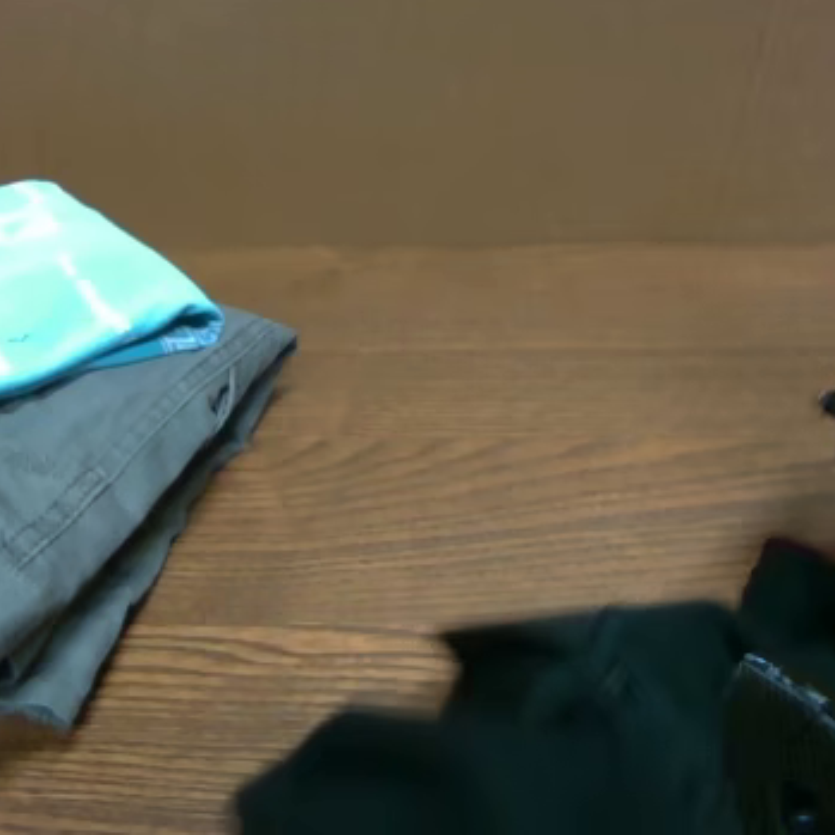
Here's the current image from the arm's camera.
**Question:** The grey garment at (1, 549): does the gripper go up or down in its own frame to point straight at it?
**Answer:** Down.

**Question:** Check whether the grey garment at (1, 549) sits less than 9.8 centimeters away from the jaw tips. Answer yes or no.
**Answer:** No.

